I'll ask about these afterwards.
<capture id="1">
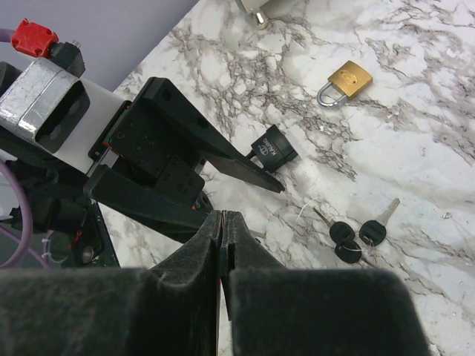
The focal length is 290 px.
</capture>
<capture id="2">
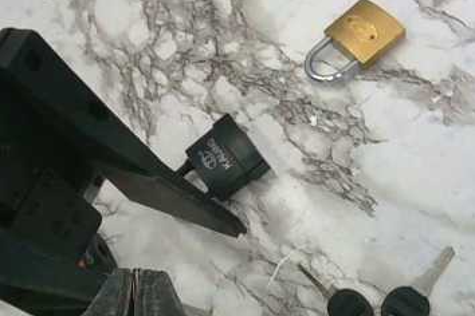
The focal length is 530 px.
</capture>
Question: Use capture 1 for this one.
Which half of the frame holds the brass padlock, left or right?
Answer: right

